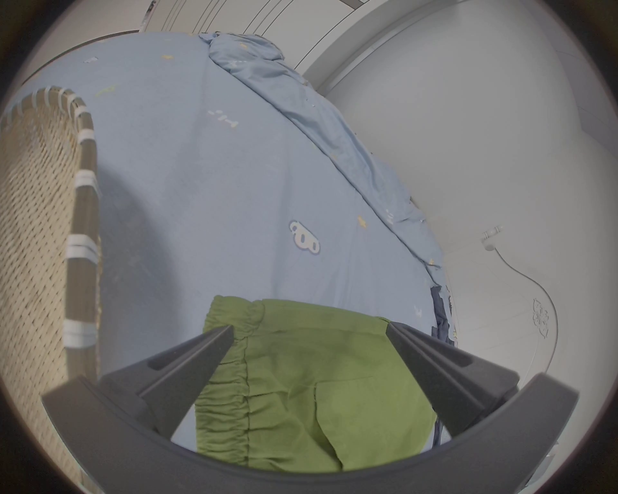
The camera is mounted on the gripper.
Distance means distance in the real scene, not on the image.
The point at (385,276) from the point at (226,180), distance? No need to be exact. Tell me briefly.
Looks like 0.33 metres.

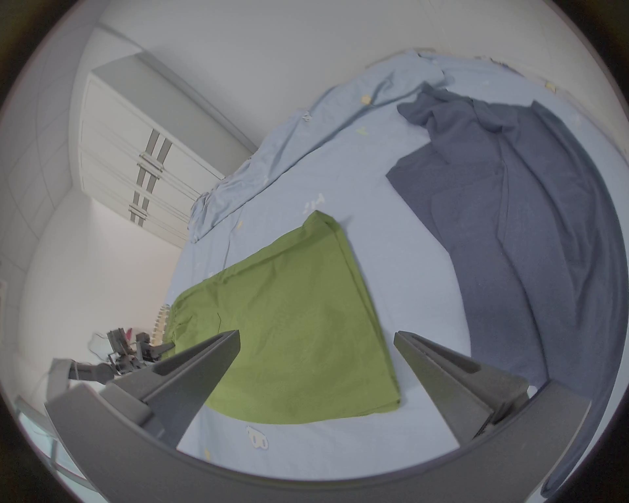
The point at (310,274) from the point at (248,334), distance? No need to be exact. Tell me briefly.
Looks like 0.14 metres.

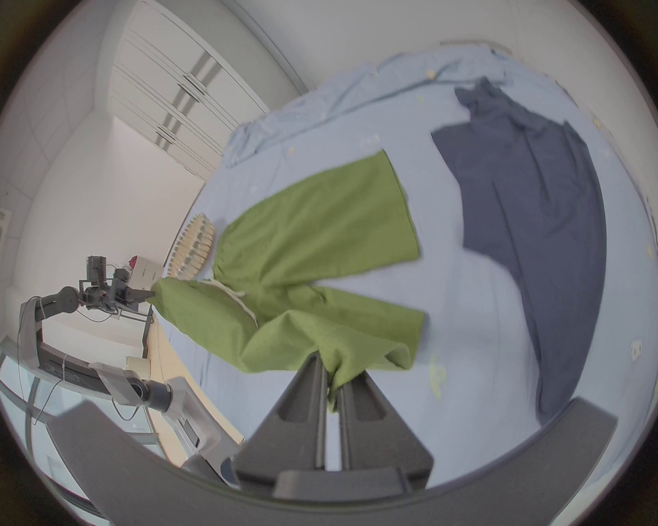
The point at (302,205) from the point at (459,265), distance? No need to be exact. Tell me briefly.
Looks like 0.31 metres.

